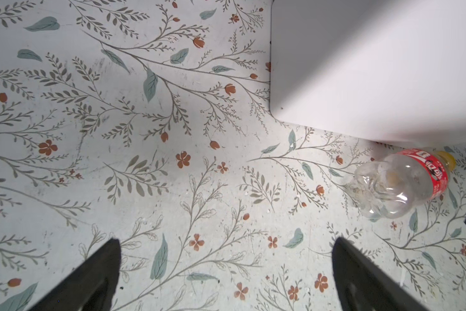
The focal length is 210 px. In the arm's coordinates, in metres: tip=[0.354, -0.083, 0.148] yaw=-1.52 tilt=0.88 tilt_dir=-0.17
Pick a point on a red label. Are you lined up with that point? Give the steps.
Red label: at (432, 163)
Where the gripper would land if lowered vertically: (188, 236)
Gap right in the image ≈ 0.276 m
Gap up in the image ≈ 0.071 m
Image right, in the arm's axes = (cos(yaw), sin(yaw)) = (cos(-1.52), sin(-1.52)) = (0.051, -0.999)
Image up, in the arm's axes = (-sin(yaw), cos(yaw)) = (0.999, 0.051)
Move = gap right · image right + gap up · image up = 0.276 · (0.051, -0.999) + 0.071 · (0.999, 0.051) = (0.085, -0.272) m
New position = tip + move = (0.354, -0.083) + (0.085, -0.272) = (0.439, -0.355) m
Length of the move = √(0.085² + (-0.272)²) = 0.285 m
Lined up (within 0.02 m)? 0.285 ≥ 0.02, so no
